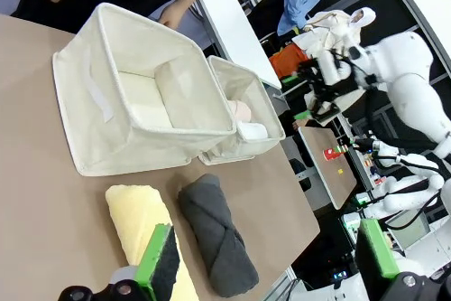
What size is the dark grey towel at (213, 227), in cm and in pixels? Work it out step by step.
Physical size ≈ 20.3 cm
Edges: (194, 181), (240, 292)
Size in the image = √((240 − 194)² + (292 − 181)²) = 120 px
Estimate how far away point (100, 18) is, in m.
0.39
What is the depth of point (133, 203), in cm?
40.1
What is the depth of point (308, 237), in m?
1.02
